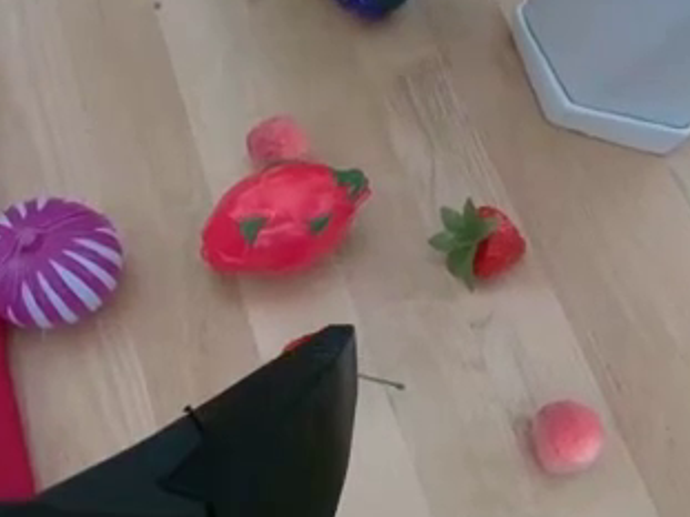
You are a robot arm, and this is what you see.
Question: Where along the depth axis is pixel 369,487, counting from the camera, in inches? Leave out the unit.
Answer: 12.0

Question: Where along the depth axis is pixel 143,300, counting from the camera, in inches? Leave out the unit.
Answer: 13.2

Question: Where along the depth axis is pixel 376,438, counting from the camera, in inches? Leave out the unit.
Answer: 12.4

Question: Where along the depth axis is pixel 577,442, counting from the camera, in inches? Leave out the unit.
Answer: 11.6

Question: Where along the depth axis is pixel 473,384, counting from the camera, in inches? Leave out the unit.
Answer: 12.7

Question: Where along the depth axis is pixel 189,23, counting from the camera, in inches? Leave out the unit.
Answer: 15.7

